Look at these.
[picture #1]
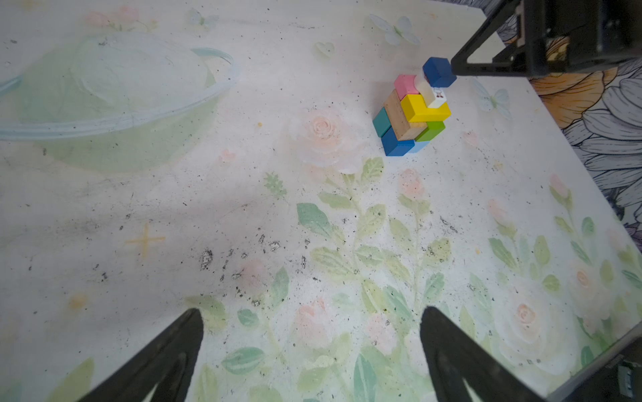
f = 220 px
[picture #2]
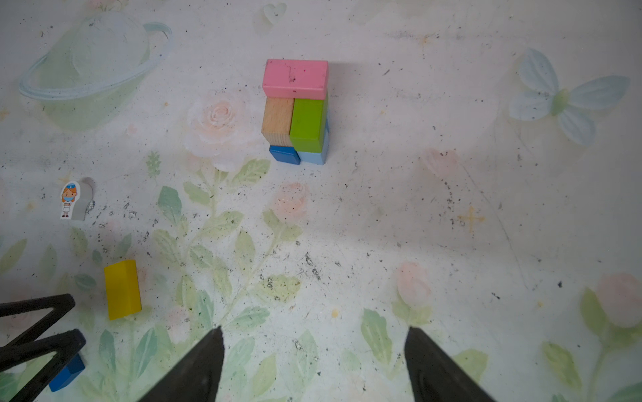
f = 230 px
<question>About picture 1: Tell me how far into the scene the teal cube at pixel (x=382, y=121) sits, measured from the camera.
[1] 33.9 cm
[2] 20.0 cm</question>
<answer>1</answer>
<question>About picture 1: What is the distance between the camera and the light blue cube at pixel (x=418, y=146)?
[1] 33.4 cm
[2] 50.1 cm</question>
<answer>1</answer>
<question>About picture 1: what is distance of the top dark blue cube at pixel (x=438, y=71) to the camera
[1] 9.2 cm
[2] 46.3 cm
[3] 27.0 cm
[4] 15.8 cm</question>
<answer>3</answer>
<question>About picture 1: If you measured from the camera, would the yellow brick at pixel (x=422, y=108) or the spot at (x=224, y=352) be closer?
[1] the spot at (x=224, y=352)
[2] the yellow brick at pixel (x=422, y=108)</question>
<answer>1</answer>
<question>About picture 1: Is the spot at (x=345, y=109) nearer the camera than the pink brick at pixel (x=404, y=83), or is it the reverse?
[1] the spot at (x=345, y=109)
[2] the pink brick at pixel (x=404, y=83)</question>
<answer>2</answer>
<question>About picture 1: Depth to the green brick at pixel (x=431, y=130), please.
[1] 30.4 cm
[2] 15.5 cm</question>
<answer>1</answer>
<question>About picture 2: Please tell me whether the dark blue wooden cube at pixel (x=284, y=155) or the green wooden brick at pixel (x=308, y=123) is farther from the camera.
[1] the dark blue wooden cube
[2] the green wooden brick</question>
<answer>1</answer>
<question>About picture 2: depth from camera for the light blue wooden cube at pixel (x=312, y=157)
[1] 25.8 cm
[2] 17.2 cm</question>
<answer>1</answer>
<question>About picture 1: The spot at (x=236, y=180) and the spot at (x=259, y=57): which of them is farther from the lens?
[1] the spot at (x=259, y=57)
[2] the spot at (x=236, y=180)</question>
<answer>1</answer>
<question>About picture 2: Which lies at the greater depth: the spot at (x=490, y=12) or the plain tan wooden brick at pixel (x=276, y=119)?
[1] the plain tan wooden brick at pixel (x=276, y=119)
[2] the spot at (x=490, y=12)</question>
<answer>2</answer>
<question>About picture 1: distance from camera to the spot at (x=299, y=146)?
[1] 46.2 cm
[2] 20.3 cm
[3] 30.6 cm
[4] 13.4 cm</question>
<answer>3</answer>
